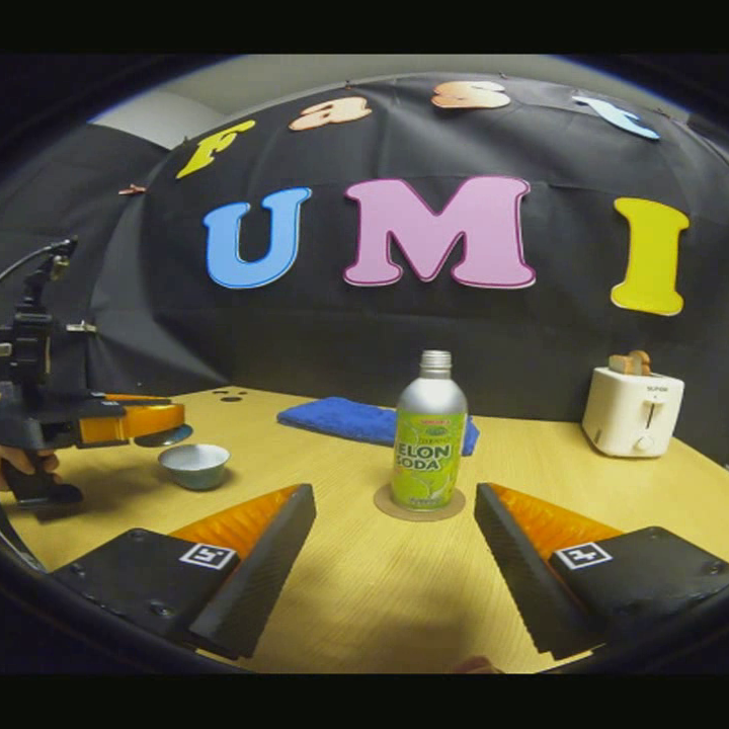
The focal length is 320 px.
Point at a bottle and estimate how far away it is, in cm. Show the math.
Location: (431, 401)
Edges: (395, 428), (465, 433)
Size in pixels = √((465 − 395)² + (433 − 428)²) = 70 px
Physical size ≈ 6.6 cm
Depth = focal length × physical size / size in pixels = 320 × 6.6 / 70 = 30.2 cm
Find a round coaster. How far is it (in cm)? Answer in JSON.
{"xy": [387, 504], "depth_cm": 30.9}
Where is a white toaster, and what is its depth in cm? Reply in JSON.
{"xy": [634, 401], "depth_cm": 38.0}
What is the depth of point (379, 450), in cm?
46.9
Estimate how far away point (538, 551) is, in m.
0.081
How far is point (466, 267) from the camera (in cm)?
55.9
